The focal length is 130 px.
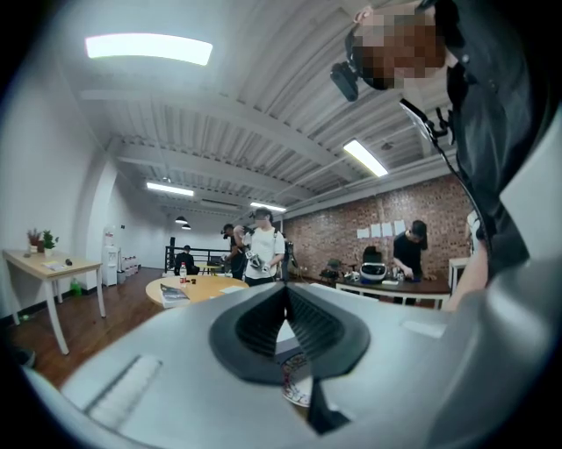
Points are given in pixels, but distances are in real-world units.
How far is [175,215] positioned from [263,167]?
405.7cm

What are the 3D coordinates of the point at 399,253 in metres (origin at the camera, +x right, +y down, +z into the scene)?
(1.380, 0.404, 1.249)

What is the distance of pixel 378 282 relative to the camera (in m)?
1.12

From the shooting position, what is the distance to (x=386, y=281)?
1.07 meters

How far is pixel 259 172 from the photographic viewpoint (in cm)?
314.3

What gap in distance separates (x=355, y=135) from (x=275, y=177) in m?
2.13

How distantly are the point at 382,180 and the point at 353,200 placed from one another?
92.1cm

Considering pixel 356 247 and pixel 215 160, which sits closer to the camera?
pixel 215 160

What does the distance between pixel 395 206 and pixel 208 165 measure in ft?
13.55

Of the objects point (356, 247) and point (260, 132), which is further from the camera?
point (356, 247)

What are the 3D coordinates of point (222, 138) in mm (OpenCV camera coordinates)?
(-1045, -1400, 1988)

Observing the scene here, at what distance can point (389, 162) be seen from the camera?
2.37 meters

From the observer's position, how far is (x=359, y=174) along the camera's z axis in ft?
9.93

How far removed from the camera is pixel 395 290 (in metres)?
0.88

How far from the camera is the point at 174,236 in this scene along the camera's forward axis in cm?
420.1

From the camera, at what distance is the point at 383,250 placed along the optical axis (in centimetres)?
247.4
